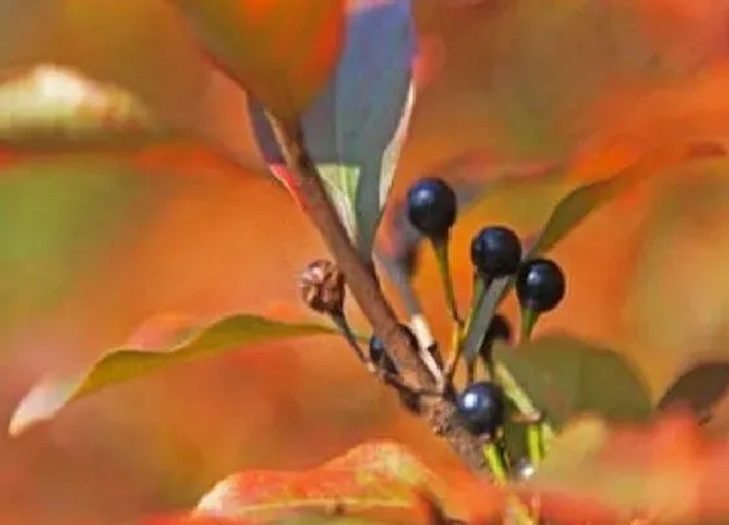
Need depth of the green leaf located at (150, 364) from the camera. Answer in metres. No need to be exact. Leave out the unit. 0.32
Give me the depth of the ripe black berry located at (431, 207). Answer in metres. No need to be exact. Leave out the unit. 0.34
Estimate the true distance between the cluster of black berry located at (488, 267) and the green leaf located at (150, 364). Answer in metres. No need to be exact. Leave out the unit. 0.05
Would the cluster of black berry located at (488, 267) be more than 0.68 meters from the camera in this shot? No.
how far away is the point at (193, 156) from the camera in this shot
Answer in metres. No need to be exact. Leave out the unit. 0.31
Please report the distance between the lens and the point at (466, 183). Answer in metres. No need to be exact. Leave out the unit. 0.38
Need depth of the point at (358, 110) from the camera. Answer in metres. No need to be exact. Leave out the unit. 0.33
